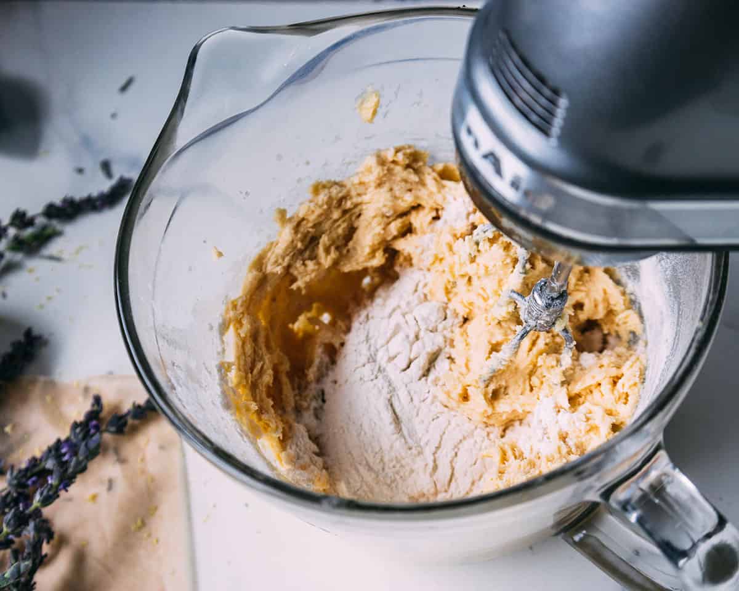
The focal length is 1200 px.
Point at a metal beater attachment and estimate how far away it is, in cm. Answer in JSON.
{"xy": [538, 317], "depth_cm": 45.4}
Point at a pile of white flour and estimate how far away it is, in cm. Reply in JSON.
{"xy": [396, 406], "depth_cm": 49.3}
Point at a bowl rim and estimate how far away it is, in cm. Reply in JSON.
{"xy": [344, 503], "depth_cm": 38.7}
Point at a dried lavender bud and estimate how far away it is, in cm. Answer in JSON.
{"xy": [88, 202], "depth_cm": 60.7}
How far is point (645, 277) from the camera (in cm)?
47.5
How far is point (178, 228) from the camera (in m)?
0.460
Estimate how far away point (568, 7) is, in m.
0.328
